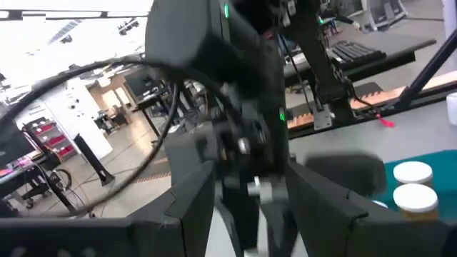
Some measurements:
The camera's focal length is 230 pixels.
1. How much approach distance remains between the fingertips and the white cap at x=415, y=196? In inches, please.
5.9 in in the pointing direction.
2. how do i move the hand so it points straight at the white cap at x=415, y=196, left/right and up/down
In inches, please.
Shift it 8.9 in right and 4.9 in down.
